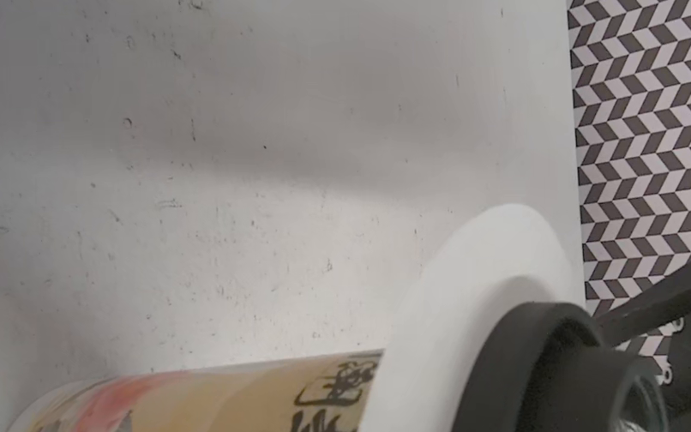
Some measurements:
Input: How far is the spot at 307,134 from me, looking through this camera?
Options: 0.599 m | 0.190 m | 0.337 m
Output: 0.337 m
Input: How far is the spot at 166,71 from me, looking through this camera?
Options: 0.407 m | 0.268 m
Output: 0.268 m
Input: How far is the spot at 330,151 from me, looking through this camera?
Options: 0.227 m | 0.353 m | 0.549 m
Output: 0.353 m
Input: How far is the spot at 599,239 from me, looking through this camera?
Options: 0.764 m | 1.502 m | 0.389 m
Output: 0.764 m
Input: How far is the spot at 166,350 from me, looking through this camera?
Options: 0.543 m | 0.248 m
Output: 0.248 m
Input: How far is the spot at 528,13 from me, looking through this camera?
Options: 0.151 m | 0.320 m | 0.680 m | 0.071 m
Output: 0.680 m
